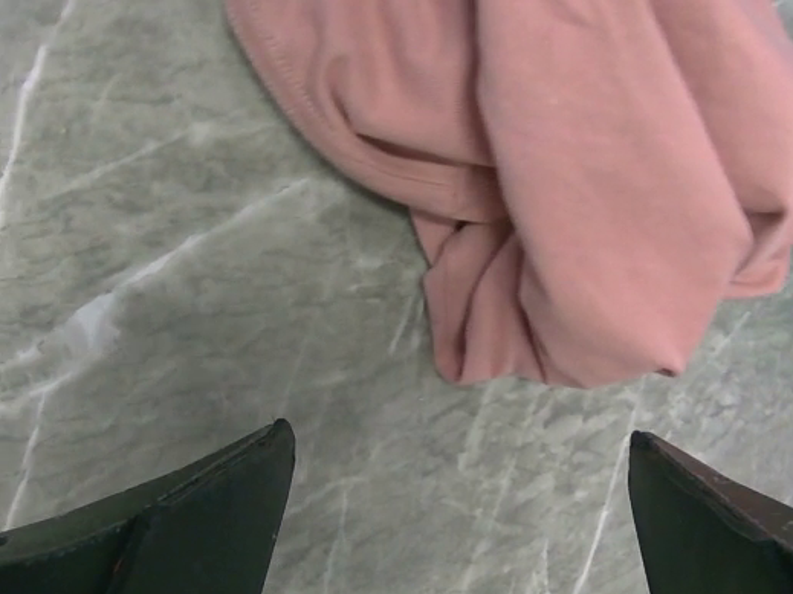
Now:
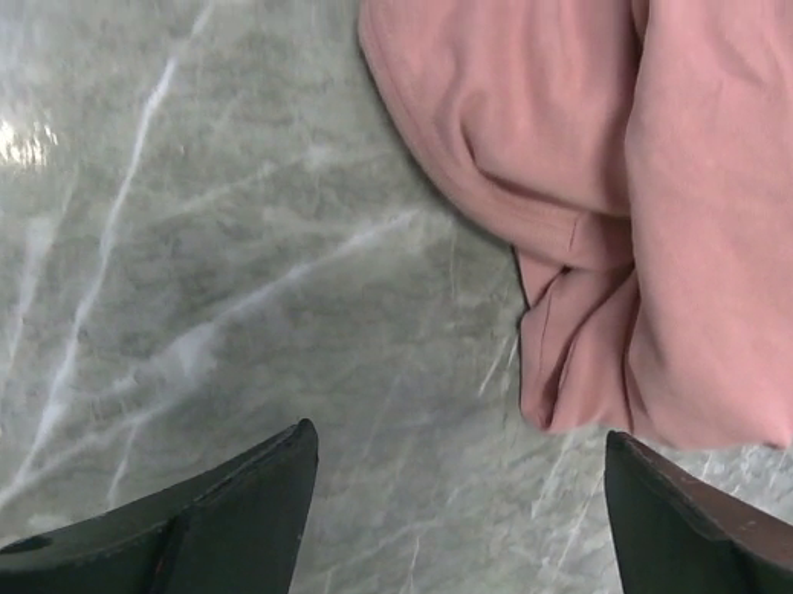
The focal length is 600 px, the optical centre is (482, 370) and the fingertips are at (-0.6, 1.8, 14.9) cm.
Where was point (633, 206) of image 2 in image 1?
[494, 151]
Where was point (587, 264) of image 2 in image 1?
[474, 217]
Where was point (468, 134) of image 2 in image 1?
[339, 98]
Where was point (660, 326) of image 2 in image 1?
[538, 262]
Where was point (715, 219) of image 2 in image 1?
[568, 154]
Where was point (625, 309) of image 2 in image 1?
[515, 256]
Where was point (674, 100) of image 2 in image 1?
[510, 45]
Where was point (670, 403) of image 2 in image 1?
[561, 338]
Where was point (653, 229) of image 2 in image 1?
[513, 169]
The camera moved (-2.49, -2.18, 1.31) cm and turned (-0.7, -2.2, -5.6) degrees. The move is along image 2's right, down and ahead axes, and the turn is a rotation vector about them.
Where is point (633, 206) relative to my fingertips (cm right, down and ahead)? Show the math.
Same point in image 1: (494, 151)
Lens distortion: small
Corrected for the turn = (494, 151) rotated by (0.7, 2.2, 5.6) degrees = (539, 146)
Shift in x = 539 − 633 = -94 px
Pixels from centre = 539 − 482 = 57 px
Depth = (focal length × move right − pixels from centre × move ahead) / shift = (600 × (-2.49) − 57 × 1.31) / (-94) = (-1494 − 74.67) / (-94) = -1568.67 / (-94) = 16.7 cm
Right of the camera = (x − centre x) × depth / focal length = (633 − 482) × 16.7 / 600 = 4.2 cm
Down from the camera = (y − centre y) × depth / focal length = (206 − 370) × 16.7 / 600 = -4.6 cm
From the fingertips = (right, down, depth) − fingertips = (4.2, -4.6, 16.7) − (-0.6, 1.8, 14.9) = (4.8, -6.4, 1.8) cm
Would the fingertips close on that exact spot? no
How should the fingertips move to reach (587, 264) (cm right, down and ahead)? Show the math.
Same point in image 1: (474, 217)
Lens distortion: small
Corrected for the turn = (474, 217) rotated by (0.7, 2.2, 5.6) degrees = (512, 210)
Shift in x = 512 − 587 = -75 px
Pixels from centre = 512 − 482 = 30 px
Depth = (focal length × move right − pixels from centre × move ahead) / shift = (600 × (-2.49) − 30 × 1.31) / (-75) = (-1494 − 39.3) / (-75) = -1533.3 / (-75) = 20.4 cm
Right of the camera = (x − centre x) × depth / focal length = (587 − 482) × 20.4 / 600 = 3.6 cm
Down from the camera = (y − centre y) × depth / focal length = (264 − 370) × 20.4 / 600 = -3.6 cm
From the fingertips = (right, down, depth) − fingertips = (3.6, -3.6, 20.4) − (-0.6, 1.8, 14.9) = (4.2, -5.4, 5.5) cm
Would the fingertips close on that exact spot? no
